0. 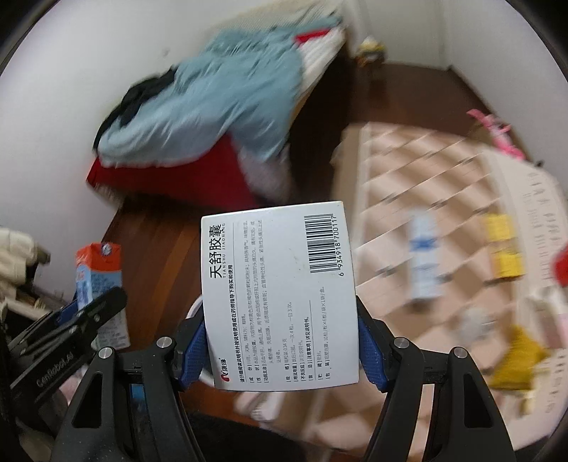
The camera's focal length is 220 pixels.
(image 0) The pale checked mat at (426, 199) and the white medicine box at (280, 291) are 12.0 inches apart.
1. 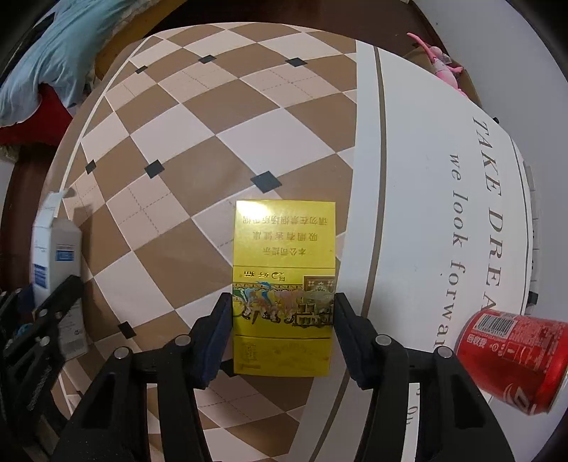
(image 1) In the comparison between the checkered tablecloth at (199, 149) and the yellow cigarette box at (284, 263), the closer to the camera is the yellow cigarette box.
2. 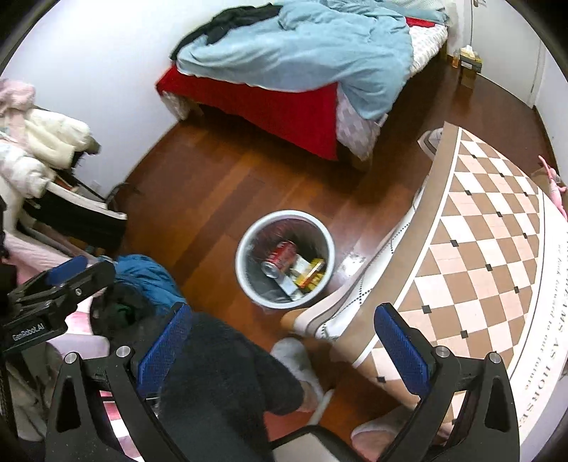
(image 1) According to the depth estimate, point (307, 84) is 5.5 inches from the camera.
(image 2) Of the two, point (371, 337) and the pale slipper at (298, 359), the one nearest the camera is point (371, 337).
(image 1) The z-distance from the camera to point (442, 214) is 5.2 inches.
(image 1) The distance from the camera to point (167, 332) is 4.8 inches.
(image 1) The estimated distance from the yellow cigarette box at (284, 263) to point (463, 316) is 6.1 inches.
